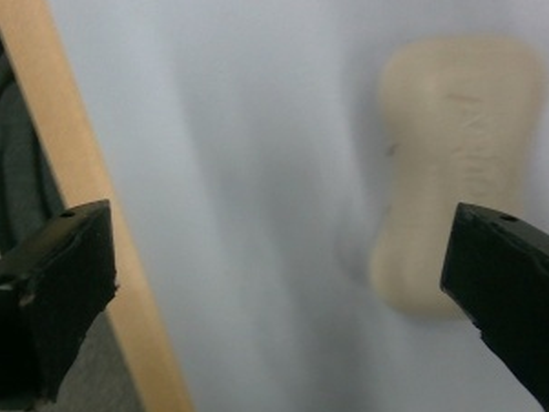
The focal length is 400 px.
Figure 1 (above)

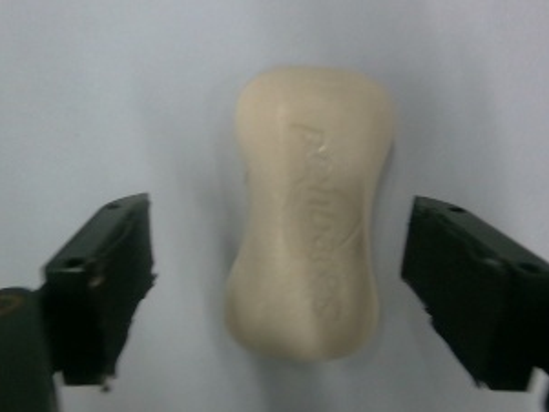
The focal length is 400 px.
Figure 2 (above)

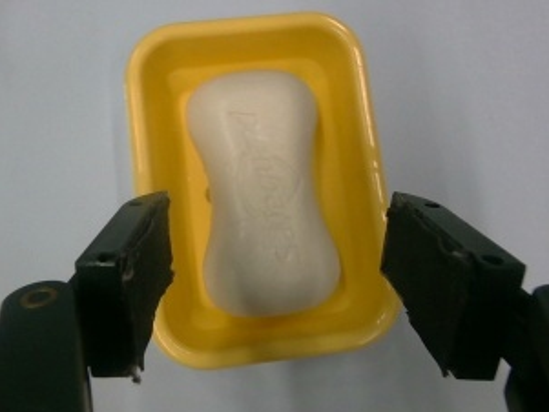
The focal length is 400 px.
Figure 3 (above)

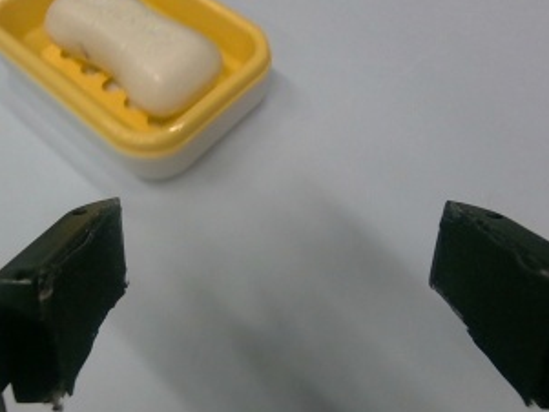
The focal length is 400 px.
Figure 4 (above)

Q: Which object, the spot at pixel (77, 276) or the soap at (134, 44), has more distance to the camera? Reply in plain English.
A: The soap at (134, 44) is farther.
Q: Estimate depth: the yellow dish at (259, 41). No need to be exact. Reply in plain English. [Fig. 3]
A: About 156 millimeters from the camera.
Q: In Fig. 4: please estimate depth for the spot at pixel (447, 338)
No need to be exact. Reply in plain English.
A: Approximately 177 millimeters.
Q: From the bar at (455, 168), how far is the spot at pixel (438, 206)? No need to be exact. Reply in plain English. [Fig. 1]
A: The distance is about 12 millimeters.
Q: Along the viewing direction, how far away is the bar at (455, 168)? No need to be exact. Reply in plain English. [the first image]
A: Looks like 123 millimeters.
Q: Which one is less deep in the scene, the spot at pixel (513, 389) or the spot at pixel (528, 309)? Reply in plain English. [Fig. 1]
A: The spot at pixel (528, 309) is closer to the camera.
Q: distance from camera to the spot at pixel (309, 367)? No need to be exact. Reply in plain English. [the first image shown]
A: Somewhere near 170 millimeters.
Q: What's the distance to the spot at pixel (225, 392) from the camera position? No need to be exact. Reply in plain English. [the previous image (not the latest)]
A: The camera is 170 millimeters from the spot at pixel (225, 392).
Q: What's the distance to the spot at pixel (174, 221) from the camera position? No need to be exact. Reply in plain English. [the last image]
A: Somewhere near 184 millimeters.
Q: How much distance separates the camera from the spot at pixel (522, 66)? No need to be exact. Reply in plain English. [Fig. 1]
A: About 123 millimeters.
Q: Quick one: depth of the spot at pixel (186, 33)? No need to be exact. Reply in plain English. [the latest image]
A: That's 180 millimeters.
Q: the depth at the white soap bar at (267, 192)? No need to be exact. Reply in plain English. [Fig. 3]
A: Depth: 138 millimeters.
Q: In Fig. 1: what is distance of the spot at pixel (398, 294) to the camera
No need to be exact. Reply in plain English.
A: About 140 millimeters.
